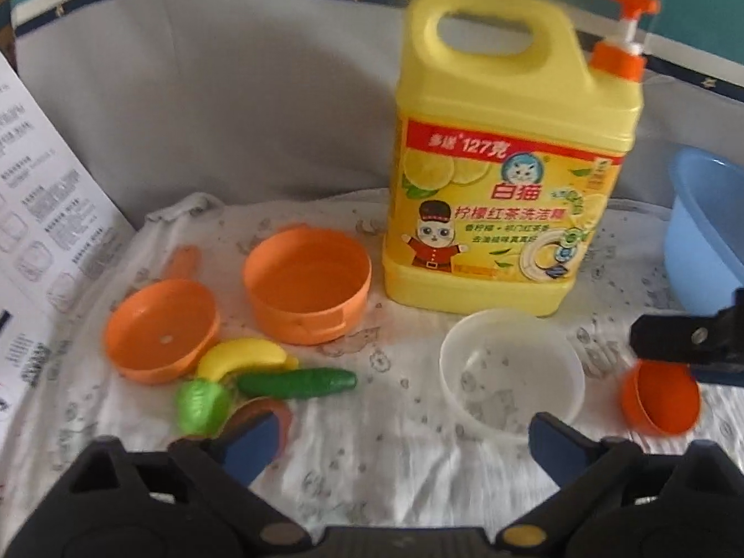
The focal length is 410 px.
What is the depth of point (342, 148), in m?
0.378
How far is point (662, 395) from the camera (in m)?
0.258
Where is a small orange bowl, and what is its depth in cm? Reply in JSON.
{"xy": [662, 399], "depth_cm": 25.7}
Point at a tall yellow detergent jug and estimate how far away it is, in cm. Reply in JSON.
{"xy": [509, 180], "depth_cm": 23.2}
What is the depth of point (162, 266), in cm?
31.5
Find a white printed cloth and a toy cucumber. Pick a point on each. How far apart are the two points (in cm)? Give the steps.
White printed cloth: pixel (398, 458), depth ≈ 23.2 cm
Toy cucumber: pixel (296, 383), depth ≈ 24.9 cm
Gap across the image ≈ 7.6 cm
Depth gap = 24.9 - 23.2 = 1.7 cm
Straight-line distance = √(gap across the image² + depth gap²) = √(7.6² + 1.7²) = 7.8 cm
